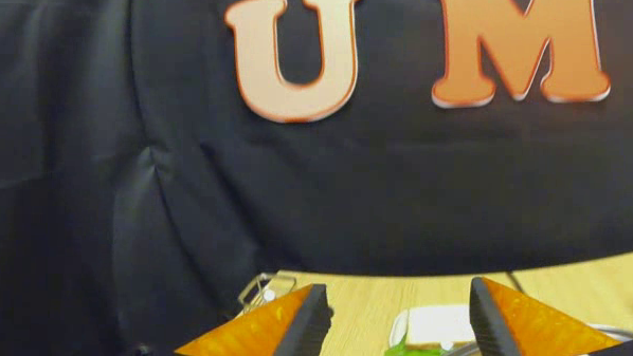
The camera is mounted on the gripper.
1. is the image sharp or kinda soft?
It's a bit soft, with fine detail smeared.
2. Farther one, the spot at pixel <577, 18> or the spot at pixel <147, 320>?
the spot at pixel <147, 320>
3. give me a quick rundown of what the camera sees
A dark cloth hangs behind a light wood-coloured surface, with big orange-edged letters on it. Two orange and black gripper fingers reach in from the bottom. Between and around them are a wire object and some white and green items, partly cut off by the frame.
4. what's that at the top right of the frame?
It's a large letter M with an orange edge, cut off at the top.
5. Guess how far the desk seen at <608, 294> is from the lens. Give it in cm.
41.5 cm
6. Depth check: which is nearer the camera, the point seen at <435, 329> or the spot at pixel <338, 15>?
the point seen at <435, 329>
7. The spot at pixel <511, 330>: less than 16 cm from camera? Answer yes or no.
yes
